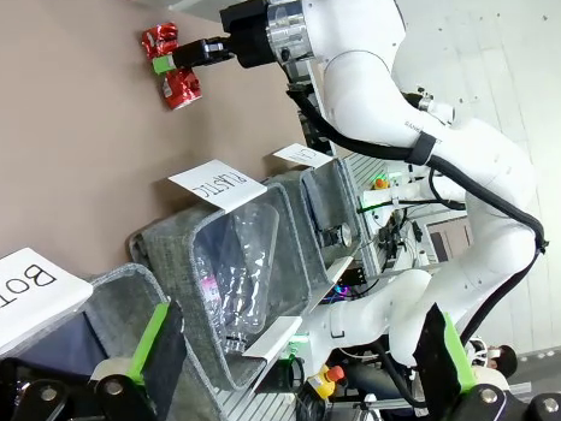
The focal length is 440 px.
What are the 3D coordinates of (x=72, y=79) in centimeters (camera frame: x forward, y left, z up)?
(47.9, 25.4, 16.1)

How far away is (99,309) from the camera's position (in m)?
0.45

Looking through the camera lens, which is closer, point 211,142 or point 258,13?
point 258,13

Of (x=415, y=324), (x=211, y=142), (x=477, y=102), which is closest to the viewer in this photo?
(x=211, y=142)

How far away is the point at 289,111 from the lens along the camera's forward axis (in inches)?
42.21

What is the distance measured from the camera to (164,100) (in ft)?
2.09

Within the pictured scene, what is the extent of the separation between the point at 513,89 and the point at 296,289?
305.1 centimetres

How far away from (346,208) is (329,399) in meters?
0.64

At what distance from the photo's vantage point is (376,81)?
0.52 meters

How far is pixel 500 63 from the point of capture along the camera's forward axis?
2.96m

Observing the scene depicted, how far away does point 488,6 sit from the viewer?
287.3 cm

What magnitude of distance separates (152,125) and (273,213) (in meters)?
0.25

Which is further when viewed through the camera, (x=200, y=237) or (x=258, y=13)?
(x=200, y=237)

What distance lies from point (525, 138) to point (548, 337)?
1787mm

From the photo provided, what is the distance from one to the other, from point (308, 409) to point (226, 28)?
3.178 ft

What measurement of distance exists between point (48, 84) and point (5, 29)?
3.42 inches

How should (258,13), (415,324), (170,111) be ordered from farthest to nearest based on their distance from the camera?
1. (415,324)
2. (170,111)
3. (258,13)

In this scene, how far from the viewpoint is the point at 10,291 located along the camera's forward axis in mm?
315

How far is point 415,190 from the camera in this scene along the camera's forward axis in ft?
6.84

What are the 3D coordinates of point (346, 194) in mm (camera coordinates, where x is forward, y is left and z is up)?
(1043, -158, 39)

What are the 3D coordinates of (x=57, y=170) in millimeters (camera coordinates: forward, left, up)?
(441, 247, 45)

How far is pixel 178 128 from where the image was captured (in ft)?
2.15

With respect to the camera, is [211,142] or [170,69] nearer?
[170,69]
